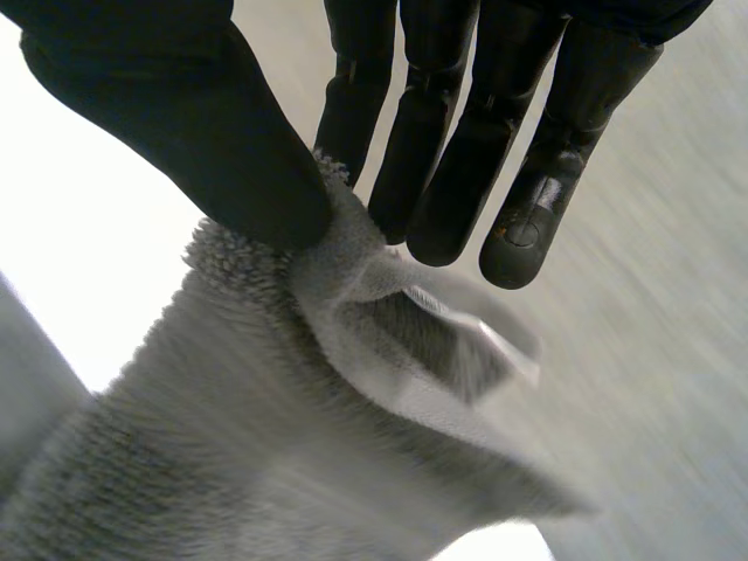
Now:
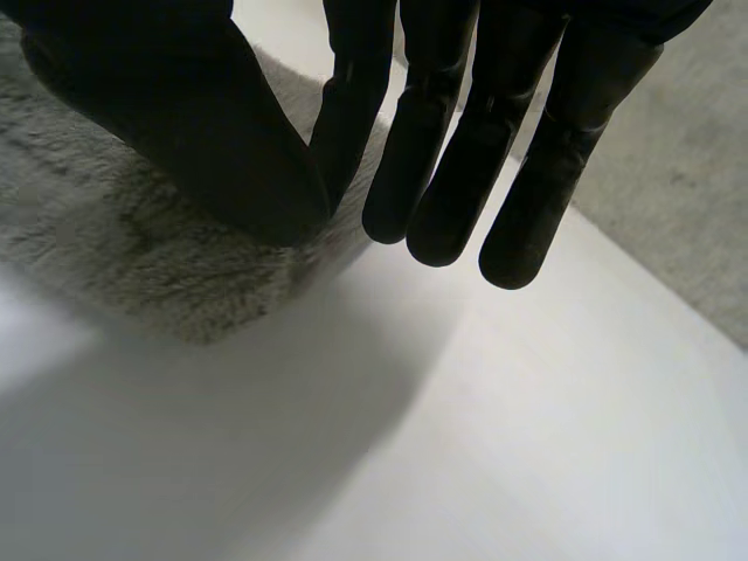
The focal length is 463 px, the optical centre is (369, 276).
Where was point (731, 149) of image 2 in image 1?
[519, 316]
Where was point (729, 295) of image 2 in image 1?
[511, 443]
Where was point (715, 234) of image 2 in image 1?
[504, 387]
